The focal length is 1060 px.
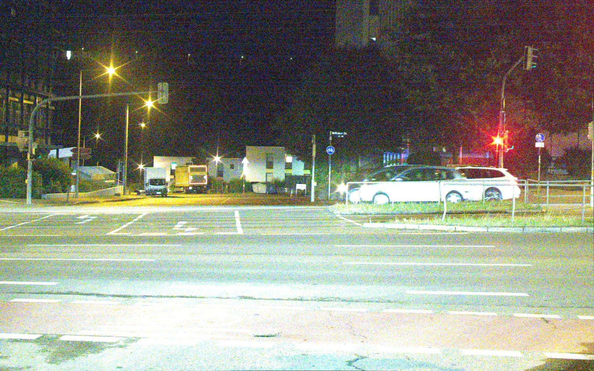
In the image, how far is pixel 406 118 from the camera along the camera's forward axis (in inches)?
2116

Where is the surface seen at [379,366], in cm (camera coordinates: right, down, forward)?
(68, 146, 846)

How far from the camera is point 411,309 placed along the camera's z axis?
11.9m

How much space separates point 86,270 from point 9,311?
461cm

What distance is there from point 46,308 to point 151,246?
8.77 metres

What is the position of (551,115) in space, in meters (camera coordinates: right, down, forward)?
(13.68, -3.53, 56.47)

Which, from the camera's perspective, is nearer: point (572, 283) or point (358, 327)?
point (358, 327)

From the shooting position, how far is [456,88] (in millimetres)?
51603

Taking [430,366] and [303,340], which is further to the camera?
[303,340]

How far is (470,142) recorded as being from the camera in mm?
51323

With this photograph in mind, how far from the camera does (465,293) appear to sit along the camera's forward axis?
13.6 meters

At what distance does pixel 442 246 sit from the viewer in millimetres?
20309

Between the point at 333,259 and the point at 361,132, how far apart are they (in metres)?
40.8

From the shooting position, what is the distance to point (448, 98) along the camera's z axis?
51.1 meters

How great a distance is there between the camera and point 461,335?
10126 millimetres

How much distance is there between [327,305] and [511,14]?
4641 centimetres

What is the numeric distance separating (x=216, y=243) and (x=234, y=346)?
455 inches

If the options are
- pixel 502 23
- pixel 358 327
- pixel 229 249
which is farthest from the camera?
pixel 502 23

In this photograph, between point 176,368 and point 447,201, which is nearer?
point 176,368

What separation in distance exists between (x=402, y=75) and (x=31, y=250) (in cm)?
3904

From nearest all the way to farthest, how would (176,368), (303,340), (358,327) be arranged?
(176,368) < (303,340) < (358,327)

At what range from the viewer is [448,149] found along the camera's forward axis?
63316 mm

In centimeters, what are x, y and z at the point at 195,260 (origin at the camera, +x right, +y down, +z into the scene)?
(-165, 129, 1749)
